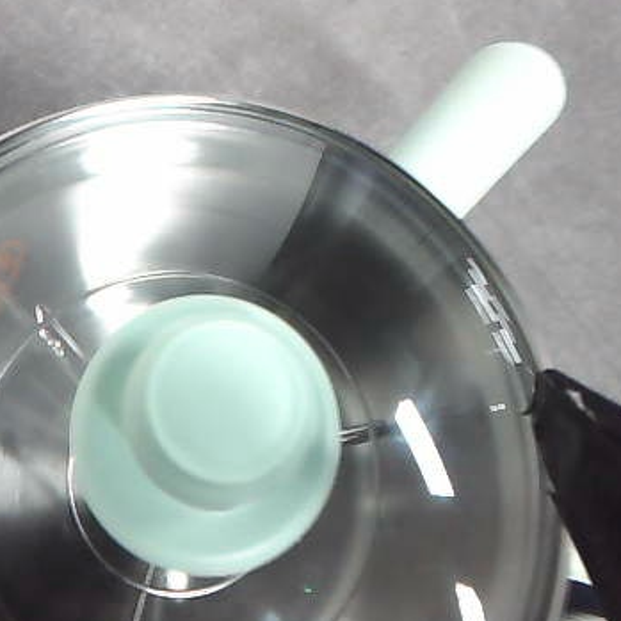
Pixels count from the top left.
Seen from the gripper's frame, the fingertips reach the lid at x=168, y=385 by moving 11 mm to the left, 0 mm up and 4 mm forward.
